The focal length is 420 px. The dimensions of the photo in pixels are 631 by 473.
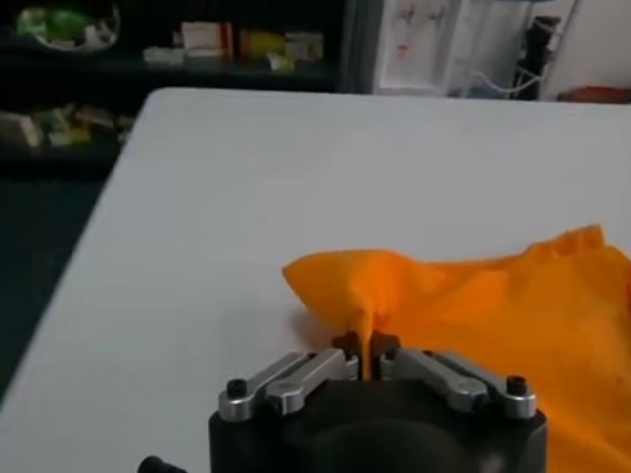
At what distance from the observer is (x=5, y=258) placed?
1484 mm

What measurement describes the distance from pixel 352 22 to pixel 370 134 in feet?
4.089

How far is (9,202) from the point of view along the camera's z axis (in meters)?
1.710

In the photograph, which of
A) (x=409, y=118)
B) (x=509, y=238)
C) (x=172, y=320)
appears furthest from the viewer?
(x=409, y=118)

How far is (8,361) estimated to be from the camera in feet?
3.936

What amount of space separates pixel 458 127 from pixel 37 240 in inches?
61.54

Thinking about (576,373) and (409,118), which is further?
(409,118)

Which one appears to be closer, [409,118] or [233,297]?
[233,297]

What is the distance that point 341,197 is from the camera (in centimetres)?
39.6

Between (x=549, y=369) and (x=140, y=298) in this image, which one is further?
(x=140, y=298)

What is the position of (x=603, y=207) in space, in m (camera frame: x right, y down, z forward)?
(0.293, -0.029, 0.408)

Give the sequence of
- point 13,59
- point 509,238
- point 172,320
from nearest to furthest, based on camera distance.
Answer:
1. point 172,320
2. point 509,238
3. point 13,59

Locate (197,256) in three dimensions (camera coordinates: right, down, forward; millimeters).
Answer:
(-89, 15, 328)

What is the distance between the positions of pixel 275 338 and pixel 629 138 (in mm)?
551

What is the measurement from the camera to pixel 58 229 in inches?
63.30

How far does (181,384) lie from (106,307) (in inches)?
3.25

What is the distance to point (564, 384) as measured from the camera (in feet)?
0.823

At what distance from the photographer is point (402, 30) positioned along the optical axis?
1.416 meters

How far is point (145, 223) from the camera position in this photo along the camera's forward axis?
13.94 inches

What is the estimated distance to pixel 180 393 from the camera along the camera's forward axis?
242 millimetres

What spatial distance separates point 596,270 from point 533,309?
6.9cm

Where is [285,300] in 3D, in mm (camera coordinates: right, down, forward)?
(-20, 45, 299)

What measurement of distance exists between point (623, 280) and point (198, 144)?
406mm
